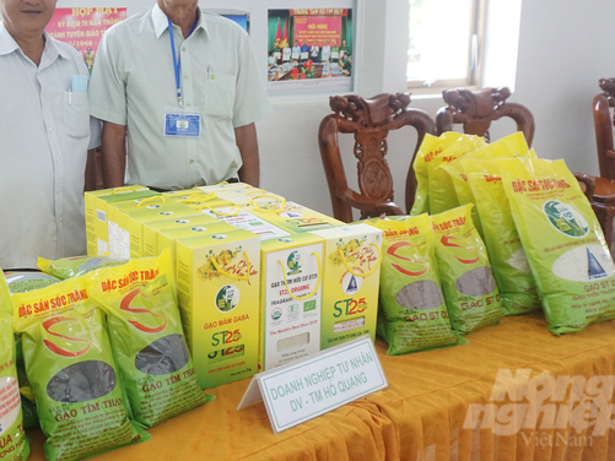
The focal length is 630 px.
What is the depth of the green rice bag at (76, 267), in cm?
122.9
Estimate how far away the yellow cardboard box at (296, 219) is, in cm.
133.2
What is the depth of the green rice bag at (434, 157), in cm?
171.0
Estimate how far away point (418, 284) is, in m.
1.346
